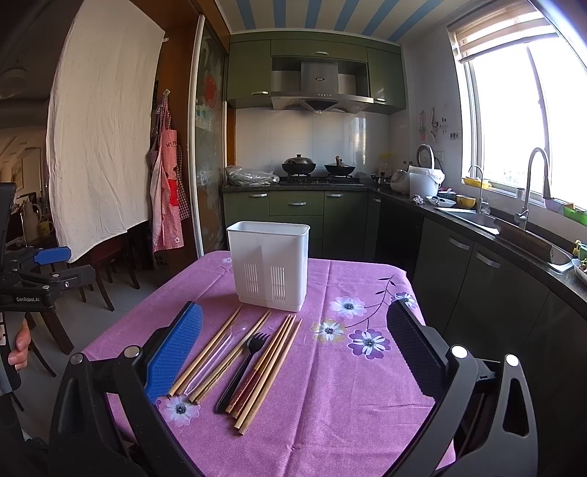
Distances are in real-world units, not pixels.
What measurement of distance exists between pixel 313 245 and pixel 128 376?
6.645 feet

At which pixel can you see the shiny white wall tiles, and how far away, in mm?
[311, 136], 2219 mm

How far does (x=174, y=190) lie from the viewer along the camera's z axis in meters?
1.245

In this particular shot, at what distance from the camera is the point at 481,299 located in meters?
0.599

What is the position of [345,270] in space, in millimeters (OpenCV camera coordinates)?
(140, 76, 581)

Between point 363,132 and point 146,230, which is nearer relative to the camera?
point 146,230

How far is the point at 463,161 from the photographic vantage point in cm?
122.6

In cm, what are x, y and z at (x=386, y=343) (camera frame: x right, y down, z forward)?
(15.7, 16.8, 32.4)

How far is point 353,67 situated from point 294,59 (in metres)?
0.617

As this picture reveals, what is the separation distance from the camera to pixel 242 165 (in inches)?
90.06

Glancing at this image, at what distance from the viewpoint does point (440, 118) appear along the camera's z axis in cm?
137.7

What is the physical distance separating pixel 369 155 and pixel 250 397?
255.0 cm

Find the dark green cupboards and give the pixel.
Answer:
(488,279)

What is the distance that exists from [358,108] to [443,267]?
178.5cm

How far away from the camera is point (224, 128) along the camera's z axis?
1870 mm

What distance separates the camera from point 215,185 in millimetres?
1747

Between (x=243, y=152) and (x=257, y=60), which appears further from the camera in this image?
(x=243, y=152)

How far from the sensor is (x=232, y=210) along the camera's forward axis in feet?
6.321

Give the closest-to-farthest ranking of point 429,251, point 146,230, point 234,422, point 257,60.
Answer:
point 234,422 → point 429,251 → point 257,60 → point 146,230
